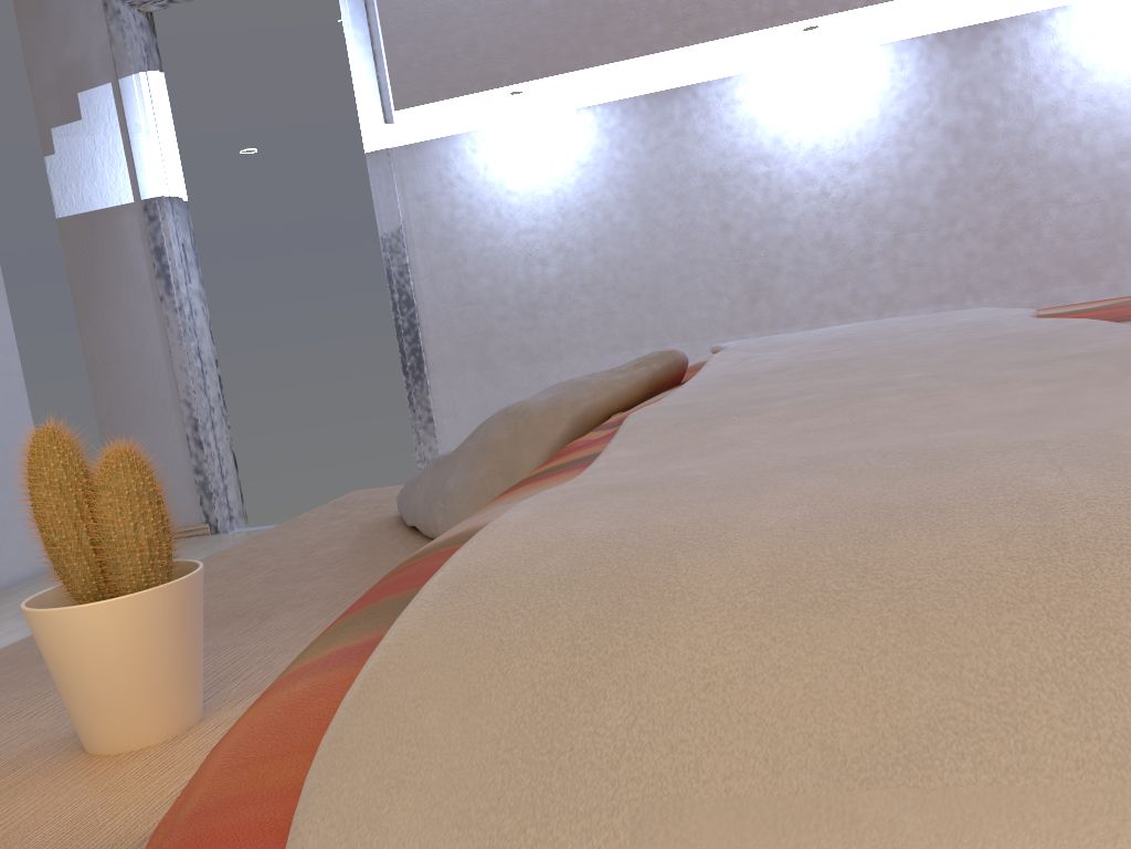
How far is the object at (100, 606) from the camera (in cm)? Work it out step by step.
Edges: (117, 439), (115, 754)
Actual size ≈ 26.8 cm
Size in the image = √((117 - 115)² + (754 - 439)²) = 315 px
Focal length ≈ 980 px
Depth = focal length × actual size / size in the image = 980 × 26.8 / 315 = 83.4 cm
